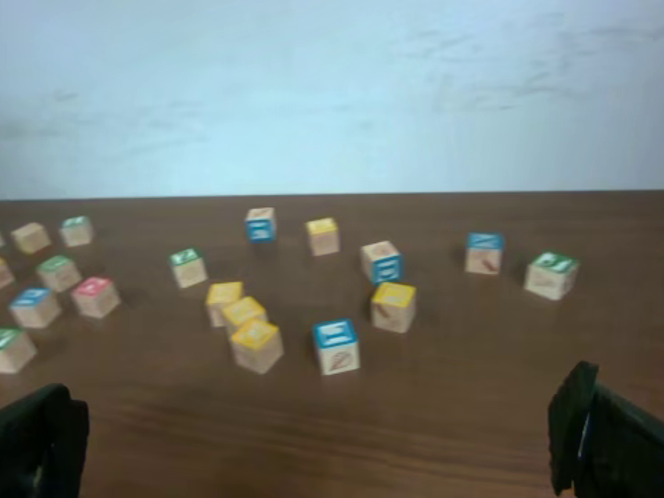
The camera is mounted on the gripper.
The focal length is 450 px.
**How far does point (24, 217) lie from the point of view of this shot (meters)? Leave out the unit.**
0.703

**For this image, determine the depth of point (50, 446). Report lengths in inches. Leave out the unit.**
3.0

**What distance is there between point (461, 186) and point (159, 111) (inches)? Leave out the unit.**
17.9

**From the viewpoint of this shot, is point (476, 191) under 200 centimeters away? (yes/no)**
Yes.

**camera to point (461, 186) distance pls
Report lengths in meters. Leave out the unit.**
0.648

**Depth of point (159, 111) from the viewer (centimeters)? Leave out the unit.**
65.0

